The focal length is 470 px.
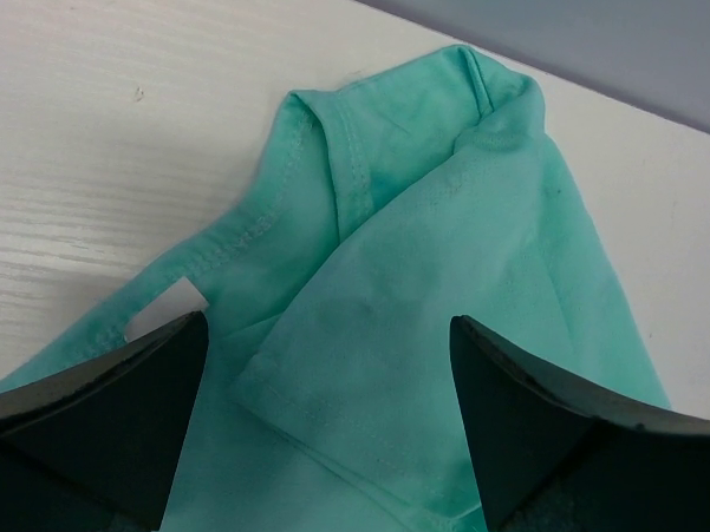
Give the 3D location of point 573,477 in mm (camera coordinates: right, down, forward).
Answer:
(33, 32, 69)

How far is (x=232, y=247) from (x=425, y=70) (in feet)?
0.323

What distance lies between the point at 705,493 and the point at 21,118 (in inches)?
6.80

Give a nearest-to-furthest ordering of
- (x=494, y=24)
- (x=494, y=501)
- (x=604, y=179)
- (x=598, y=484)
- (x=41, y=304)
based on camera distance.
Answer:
(x=598, y=484) < (x=494, y=501) < (x=41, y=304) < (x=494, y=24) < (x=604, y=179)

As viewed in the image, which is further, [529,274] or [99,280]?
[529,274]

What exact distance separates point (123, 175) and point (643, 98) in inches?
9.18

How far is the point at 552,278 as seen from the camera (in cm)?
19.6

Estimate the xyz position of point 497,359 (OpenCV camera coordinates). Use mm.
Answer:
(32, 21, 104)

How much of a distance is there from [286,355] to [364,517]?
2.96 inches

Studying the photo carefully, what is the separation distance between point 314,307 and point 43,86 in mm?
106

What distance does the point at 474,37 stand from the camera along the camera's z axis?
0.192 metres

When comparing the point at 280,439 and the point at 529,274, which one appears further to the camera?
the point at 529,274

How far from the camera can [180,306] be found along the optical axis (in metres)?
0.151

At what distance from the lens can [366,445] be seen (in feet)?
0.550

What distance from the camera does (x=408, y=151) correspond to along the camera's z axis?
17.2 cm

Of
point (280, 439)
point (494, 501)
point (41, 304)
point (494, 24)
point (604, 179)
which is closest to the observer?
point (494, 501)

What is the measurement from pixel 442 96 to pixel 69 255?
5.59 inches

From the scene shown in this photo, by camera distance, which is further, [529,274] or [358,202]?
[529,274]

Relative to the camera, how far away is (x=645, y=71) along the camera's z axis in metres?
0.205

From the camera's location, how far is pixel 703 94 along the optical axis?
0.218m

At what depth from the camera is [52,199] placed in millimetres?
137

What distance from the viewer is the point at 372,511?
0.177 meters

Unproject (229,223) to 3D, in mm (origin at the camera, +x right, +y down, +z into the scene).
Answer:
(-41, -14, 152)
